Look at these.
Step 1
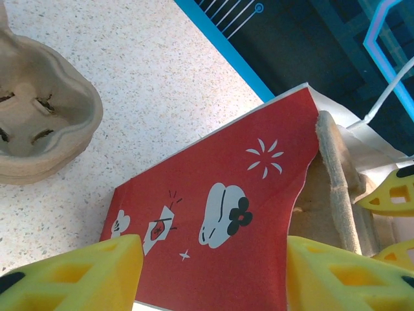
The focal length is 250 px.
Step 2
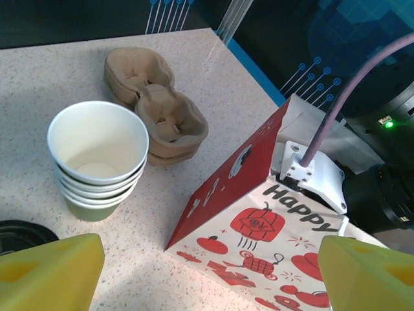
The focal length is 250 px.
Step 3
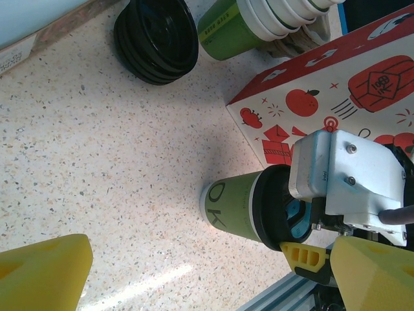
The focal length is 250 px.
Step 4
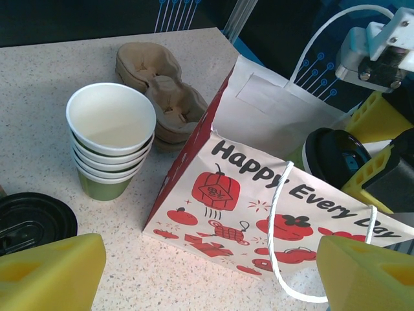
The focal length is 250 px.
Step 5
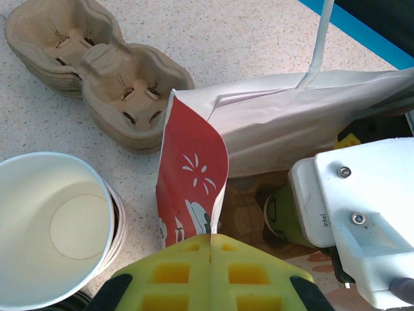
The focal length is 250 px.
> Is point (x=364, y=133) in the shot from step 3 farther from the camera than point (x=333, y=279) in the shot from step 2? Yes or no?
Yes
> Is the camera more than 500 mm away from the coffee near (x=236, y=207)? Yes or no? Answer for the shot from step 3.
No
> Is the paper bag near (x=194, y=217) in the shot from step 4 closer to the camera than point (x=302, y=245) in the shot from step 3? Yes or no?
No
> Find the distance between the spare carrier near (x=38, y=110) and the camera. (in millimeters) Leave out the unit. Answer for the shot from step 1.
236
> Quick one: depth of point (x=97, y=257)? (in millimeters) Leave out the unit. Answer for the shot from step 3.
241
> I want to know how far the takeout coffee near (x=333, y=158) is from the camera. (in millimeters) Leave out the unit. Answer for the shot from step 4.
230
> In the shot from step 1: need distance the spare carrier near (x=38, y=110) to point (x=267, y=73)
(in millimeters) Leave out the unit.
480
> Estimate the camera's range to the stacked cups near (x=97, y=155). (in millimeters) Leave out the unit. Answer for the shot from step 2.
312
